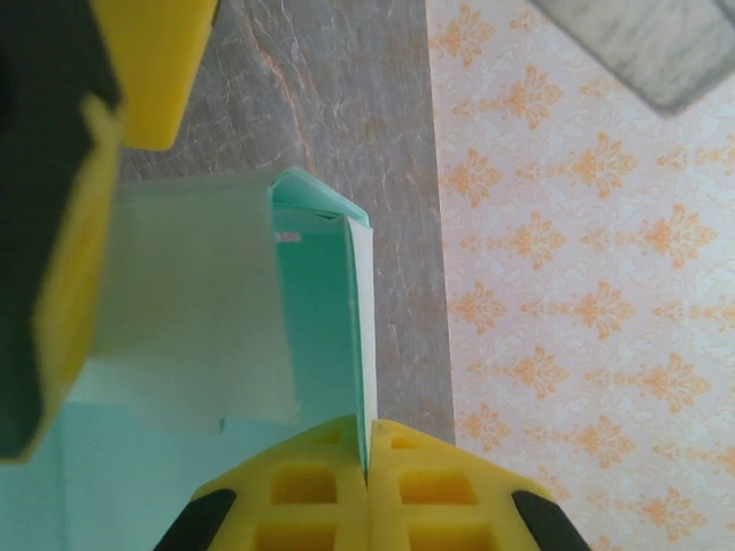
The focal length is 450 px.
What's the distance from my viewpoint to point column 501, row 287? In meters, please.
0.487 m

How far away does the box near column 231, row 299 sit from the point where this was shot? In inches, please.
2.7 in

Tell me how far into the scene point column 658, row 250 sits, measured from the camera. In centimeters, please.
42.0 cm

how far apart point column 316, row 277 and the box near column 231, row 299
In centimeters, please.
4.5 cm

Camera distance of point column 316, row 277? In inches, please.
4.4 in

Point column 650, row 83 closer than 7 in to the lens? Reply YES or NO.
NO

